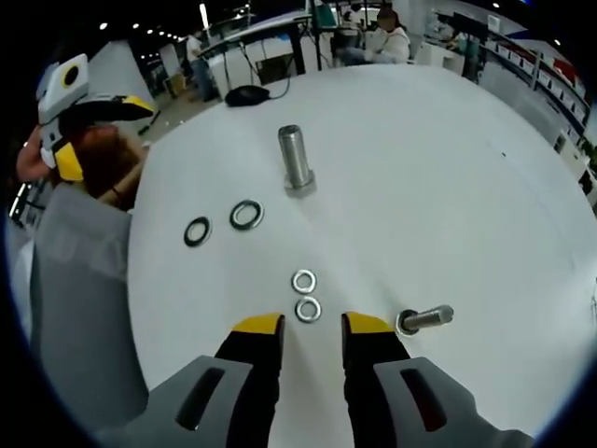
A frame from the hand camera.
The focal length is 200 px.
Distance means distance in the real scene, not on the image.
measured distance the spot at 221,89 to the spot at 234,324: 206 cm
d(the spot at 237,281, the spot at 247,325): 7 cm
the spot at 192,174 depth value: 24 cm
more distant: the spot at 247,325 or the spot at 237,281: The spot at 237,281
